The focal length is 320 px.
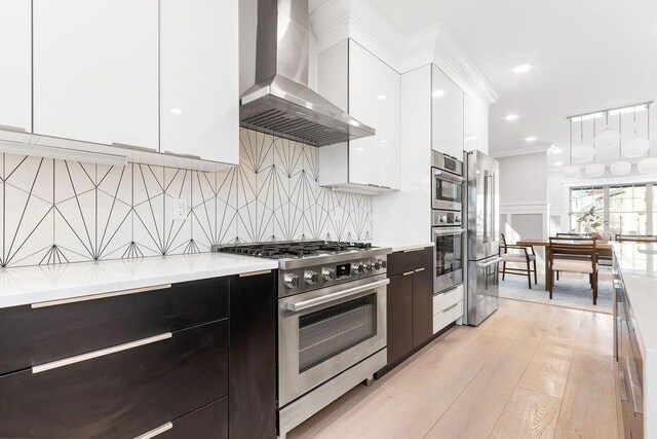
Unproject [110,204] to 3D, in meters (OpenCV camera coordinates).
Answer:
(-1.06, -0.07, 1.57)

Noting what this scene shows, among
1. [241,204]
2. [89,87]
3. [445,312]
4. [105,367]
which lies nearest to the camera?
[105,367]

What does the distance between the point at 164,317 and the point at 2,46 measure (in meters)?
1.01

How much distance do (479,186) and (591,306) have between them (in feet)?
7.24

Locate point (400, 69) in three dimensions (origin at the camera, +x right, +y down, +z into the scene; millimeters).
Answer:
(678, -1404, 3023)

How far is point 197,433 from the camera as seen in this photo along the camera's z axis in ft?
4.02

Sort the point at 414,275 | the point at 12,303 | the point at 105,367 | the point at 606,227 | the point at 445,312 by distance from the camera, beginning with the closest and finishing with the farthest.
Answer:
1. the point at 12,303
2. the point at 105,367
3. the point at 414,275
4. the point at 445,312
5. the point at 606,227

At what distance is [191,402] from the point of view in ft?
3.95

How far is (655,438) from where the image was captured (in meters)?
0.56

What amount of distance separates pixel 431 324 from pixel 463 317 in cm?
80

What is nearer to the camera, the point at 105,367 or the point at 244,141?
the point at 105,367

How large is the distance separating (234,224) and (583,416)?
2.28 metres

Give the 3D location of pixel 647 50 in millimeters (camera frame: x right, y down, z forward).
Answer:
(2973, -1570, 3010)

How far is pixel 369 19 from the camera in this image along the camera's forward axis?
2.51m

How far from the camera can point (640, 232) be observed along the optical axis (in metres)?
8.45

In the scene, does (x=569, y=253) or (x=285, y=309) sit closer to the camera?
(x=285, y=309)

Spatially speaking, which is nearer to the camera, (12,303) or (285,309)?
(12,303)

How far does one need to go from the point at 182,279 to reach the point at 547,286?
5.22 metres

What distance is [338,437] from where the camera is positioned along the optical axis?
161cm

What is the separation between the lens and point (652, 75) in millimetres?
3492

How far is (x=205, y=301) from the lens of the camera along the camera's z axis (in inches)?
48.6

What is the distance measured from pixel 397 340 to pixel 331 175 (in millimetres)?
1327

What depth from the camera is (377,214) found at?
3.25 meters
